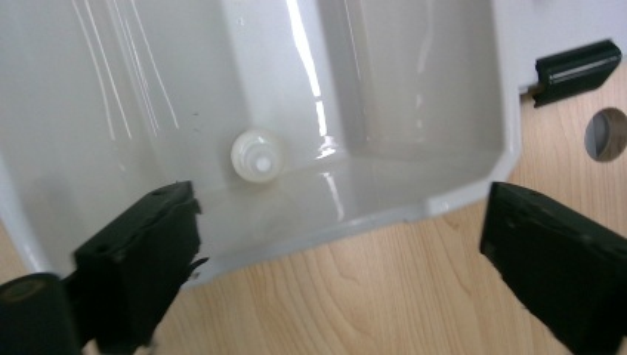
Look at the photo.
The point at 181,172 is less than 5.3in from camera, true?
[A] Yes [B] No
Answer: [B]
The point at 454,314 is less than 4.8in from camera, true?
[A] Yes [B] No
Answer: [B]
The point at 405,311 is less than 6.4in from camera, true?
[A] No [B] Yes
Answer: [A]
